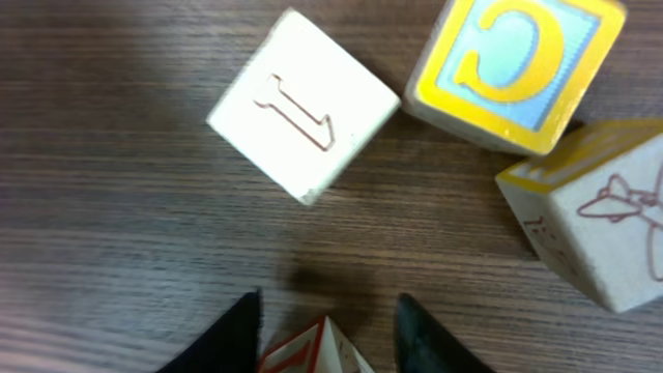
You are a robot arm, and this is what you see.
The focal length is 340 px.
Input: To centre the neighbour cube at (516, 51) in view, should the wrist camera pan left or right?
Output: Right
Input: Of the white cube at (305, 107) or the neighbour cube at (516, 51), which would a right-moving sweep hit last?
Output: The neighbour cube
